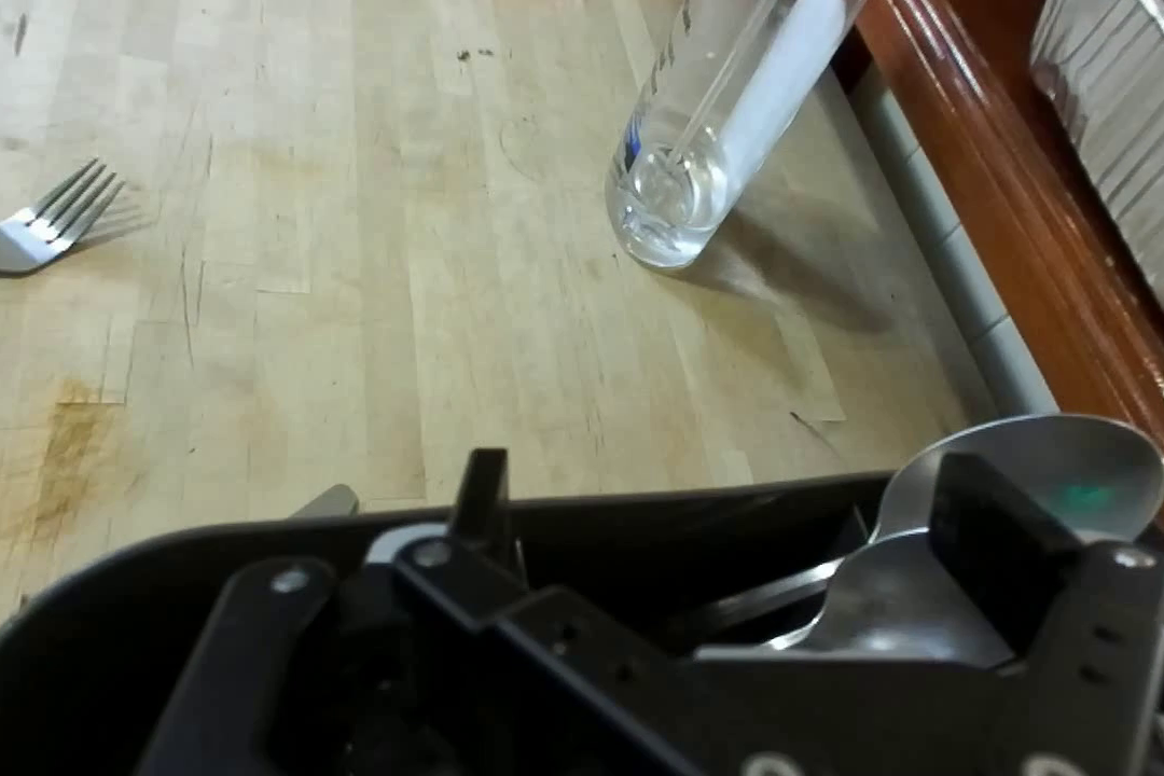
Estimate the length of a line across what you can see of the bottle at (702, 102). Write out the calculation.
Real size ≈ 7.0 cm
Edges: (651, 73), (774, 144)
Size in pixels = √((774 - 651)² + (144 - 73)²) = 142 px
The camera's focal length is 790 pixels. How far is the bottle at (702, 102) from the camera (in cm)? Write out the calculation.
Distance = focal length · real size / size in pixels = 790 · 7.0 / 142 = 38.9 cm
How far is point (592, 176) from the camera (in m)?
0.470
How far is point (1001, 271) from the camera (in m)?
0.330
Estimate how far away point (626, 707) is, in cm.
7.8
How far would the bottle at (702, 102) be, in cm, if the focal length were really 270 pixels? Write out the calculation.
Distance = focal length · real size / size in pixels = 270 · 7.0 / 142 = 13.3 cm
